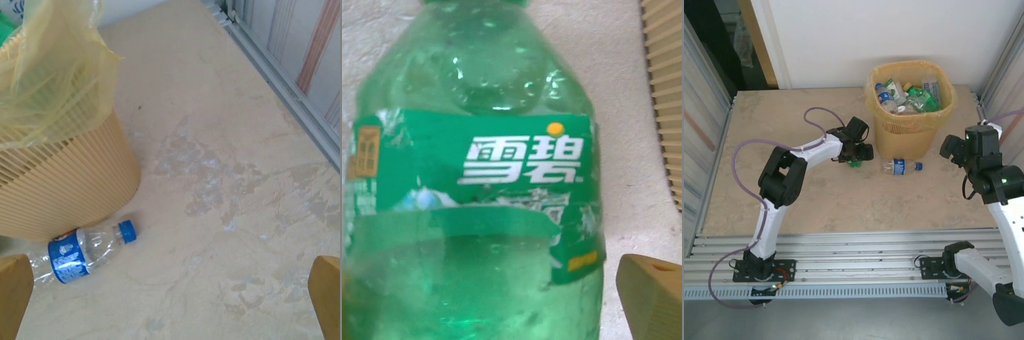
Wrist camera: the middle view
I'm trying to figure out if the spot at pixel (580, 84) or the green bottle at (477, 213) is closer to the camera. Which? The green bottle at (477, 213) is the nearer one.
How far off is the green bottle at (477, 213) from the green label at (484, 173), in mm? approx 8 mm
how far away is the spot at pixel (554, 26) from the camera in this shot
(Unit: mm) 104 mm from the camera.
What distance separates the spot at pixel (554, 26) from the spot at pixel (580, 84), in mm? Close to 23 mm.
